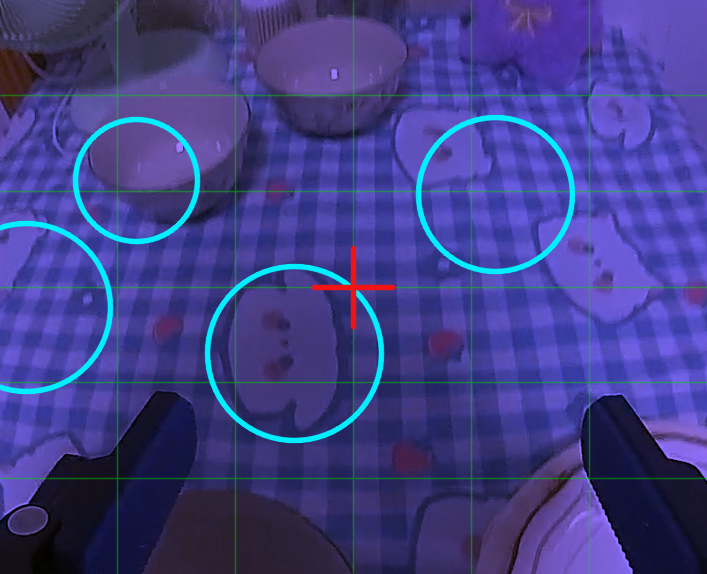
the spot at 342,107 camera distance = 42.0 centimeters
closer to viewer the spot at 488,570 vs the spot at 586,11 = the spot at 488,570
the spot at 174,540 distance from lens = 23.3 centimeters
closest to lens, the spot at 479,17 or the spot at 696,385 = the spot at 696,385
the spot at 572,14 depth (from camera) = 46.0 centimeters
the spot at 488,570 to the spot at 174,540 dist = 14.4 centimeters
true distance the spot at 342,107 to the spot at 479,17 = 19.2 centimeters
